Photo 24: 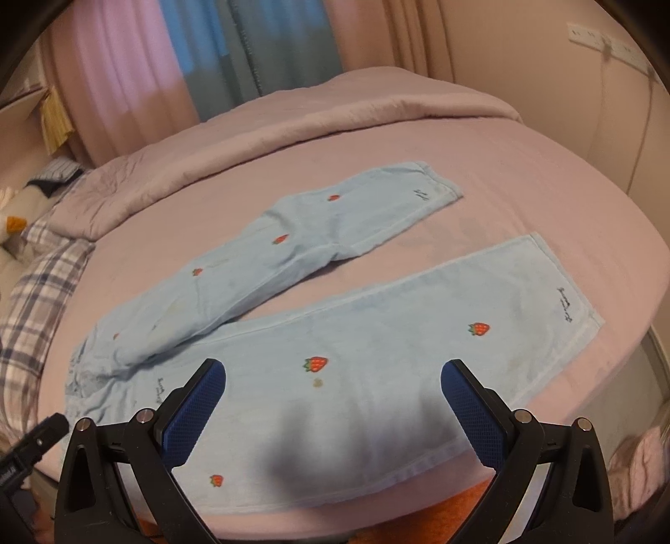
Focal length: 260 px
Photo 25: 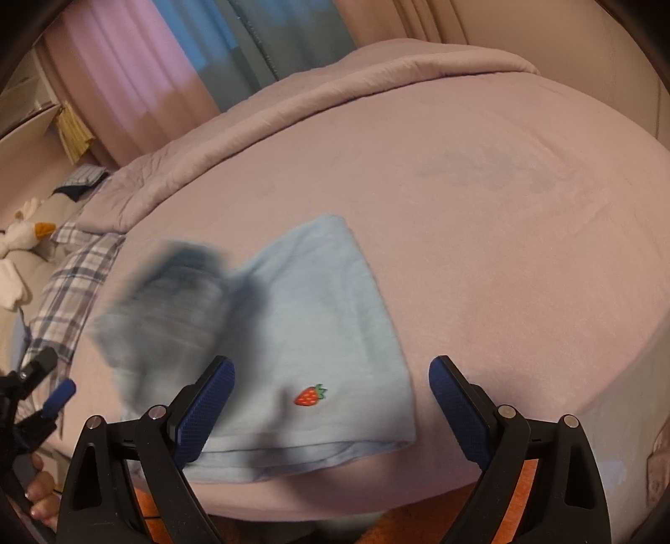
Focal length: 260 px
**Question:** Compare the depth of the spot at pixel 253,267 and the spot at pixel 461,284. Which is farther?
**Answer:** the spot at pixel 253,267

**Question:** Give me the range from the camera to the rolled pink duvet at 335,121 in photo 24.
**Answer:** 20.5 inches

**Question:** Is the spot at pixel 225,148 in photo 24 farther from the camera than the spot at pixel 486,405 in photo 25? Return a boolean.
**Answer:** true

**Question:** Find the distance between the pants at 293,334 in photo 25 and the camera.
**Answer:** 7.2 inches

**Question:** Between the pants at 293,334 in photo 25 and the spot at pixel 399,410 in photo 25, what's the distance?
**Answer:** 3.6 inches

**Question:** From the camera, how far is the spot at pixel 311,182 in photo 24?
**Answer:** 14.5 inches

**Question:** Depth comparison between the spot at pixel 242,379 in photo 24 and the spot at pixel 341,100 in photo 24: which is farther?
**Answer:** the spot at pixel 341,100 in photo 24

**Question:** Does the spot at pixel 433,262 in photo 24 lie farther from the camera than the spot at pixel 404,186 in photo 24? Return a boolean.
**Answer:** false

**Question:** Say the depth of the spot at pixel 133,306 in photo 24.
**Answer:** 10.7 inches

